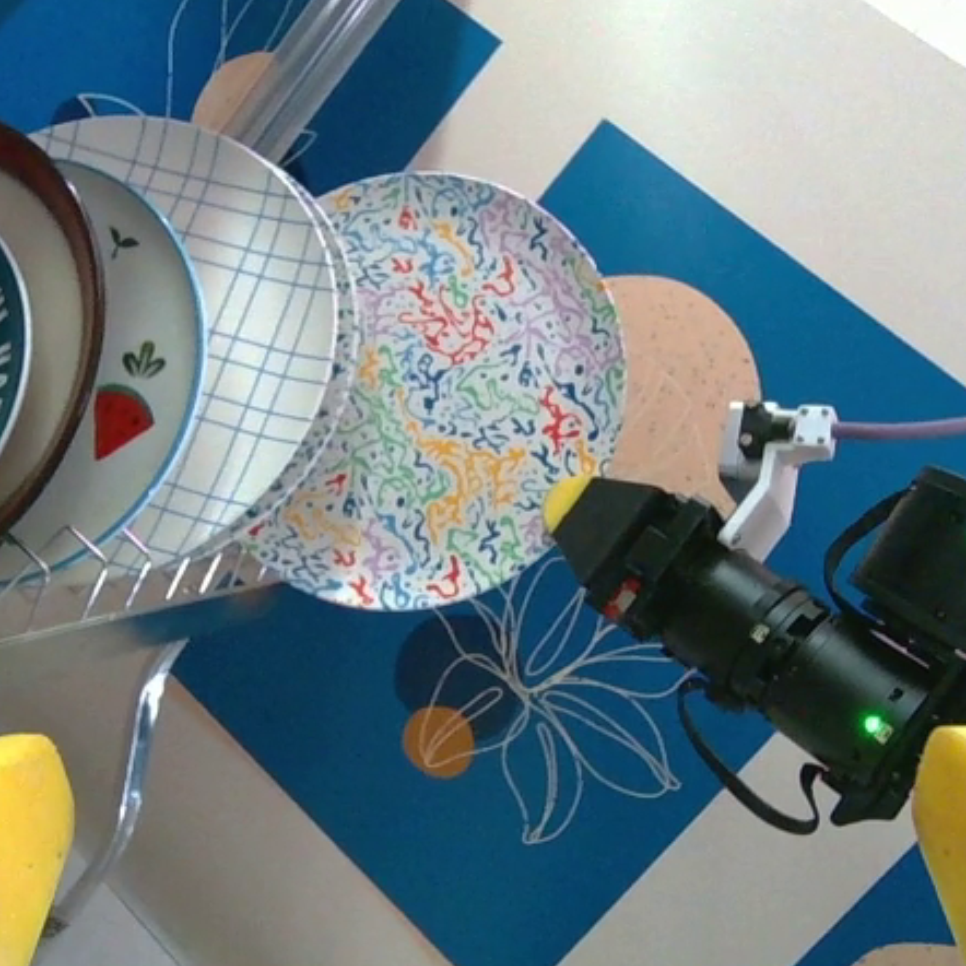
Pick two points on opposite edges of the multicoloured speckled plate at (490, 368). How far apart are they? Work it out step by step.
True span ≈ 23.8 cm
Opposite edges: (406, 609), (498, 188)
Span in pixels = √((498 − 406)² + (609 − 188)²) = 431 px
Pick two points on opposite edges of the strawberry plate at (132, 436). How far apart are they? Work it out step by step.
True span ≈ 16.6 cm
Opposite edges: (77, 563), (143, 198)
Span in pixels = √((143 − 77)² + (563 − 198)²) = 371 px
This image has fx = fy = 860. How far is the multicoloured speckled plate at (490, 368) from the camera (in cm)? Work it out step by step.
Depth = focal length × true span / span in pixels = 860 × 23.8 / 431 = 47.5 cm
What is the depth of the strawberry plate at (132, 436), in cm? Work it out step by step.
Depth = focal length × true span / span in pixels = 860 × 16.6 / 371 = 38.5 cm
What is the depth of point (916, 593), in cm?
32.7
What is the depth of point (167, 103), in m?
0.67
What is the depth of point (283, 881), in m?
0.75
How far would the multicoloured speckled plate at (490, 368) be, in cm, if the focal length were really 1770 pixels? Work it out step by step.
Depth = focal length × true span / span in pixels = 1770 × 23.8 / 431 = 97.7 cm
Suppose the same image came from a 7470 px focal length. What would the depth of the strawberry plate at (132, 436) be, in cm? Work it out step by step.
Depth = focal length × true span / span in pixels = 7470 × 16.6 / 371 = 334.2 cm
